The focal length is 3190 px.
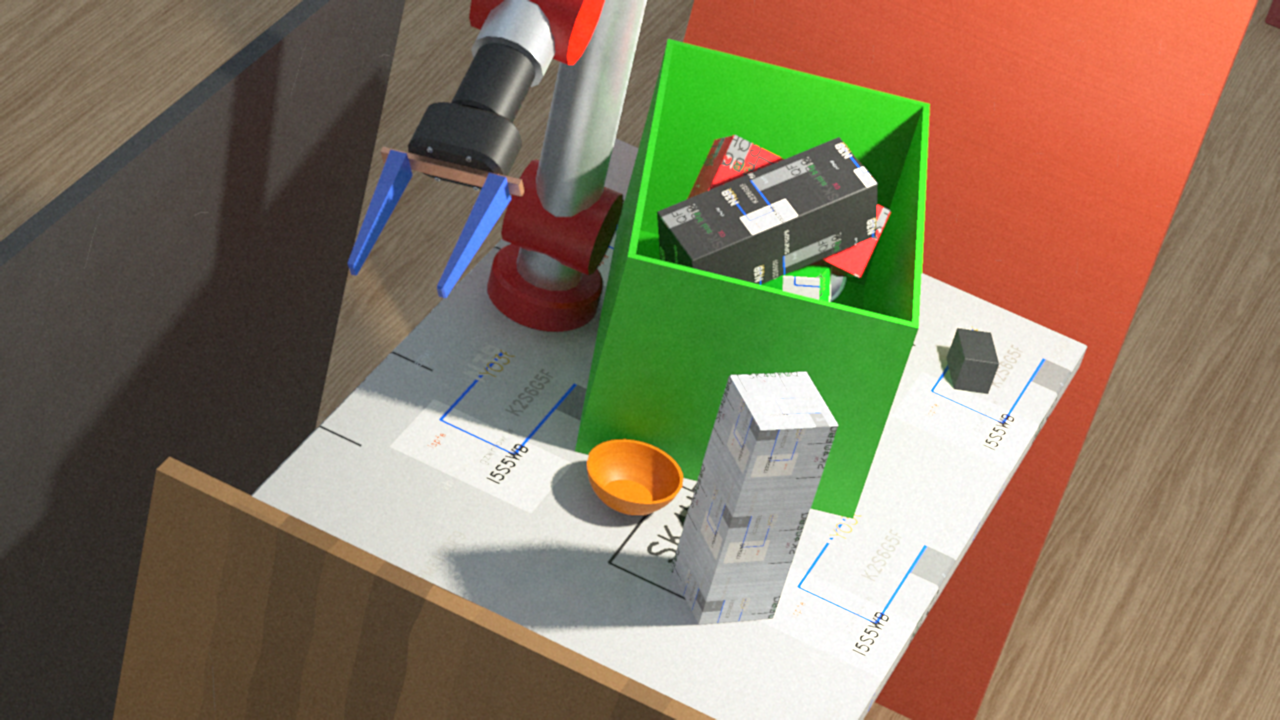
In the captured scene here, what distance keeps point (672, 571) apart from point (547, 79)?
6.975 ft

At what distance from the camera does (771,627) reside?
2.750m

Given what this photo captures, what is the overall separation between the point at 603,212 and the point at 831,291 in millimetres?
239

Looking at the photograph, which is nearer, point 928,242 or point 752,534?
point 752,534

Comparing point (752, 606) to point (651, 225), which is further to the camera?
point (651, 225)

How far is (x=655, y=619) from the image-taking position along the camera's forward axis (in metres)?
2.725

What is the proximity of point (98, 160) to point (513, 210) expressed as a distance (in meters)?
1.548

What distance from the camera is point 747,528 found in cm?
267.5

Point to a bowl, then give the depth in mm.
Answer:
[633,476], 2863 mm

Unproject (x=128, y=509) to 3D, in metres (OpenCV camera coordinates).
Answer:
(-0.517, 0.151, 3.228)

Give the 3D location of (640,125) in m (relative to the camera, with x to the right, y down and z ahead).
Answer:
(0.001, -0.350, 4.763)

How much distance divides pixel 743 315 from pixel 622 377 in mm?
129

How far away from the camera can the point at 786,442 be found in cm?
262.5

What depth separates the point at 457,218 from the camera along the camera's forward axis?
446.2 cm

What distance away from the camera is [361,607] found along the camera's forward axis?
250.3 centimetres

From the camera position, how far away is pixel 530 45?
2.593m

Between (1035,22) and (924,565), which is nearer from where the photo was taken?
(924,565)

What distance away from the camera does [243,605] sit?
2554mm
